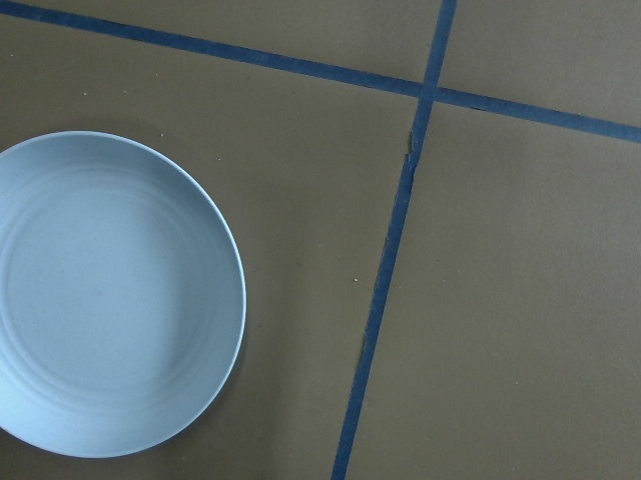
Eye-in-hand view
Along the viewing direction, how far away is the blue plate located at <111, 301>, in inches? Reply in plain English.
In camera coordinates, the blue plate located at <111, 301> has a depth of 13.4 inches.
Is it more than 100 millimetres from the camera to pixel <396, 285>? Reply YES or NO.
YES
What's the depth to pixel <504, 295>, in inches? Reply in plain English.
Pixel <504, 295> sits 13.0 inches from the camera.
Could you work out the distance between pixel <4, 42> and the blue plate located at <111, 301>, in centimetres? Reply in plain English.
A string stretched from pixel <4, 42> to the blue plate located at <111, 301> would measure 20.7 centimetres.
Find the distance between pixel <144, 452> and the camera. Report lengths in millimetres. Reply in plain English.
From the lens, pixel <144, 452> is about 354 millimetres away.
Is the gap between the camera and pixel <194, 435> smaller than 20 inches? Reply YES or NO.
YES
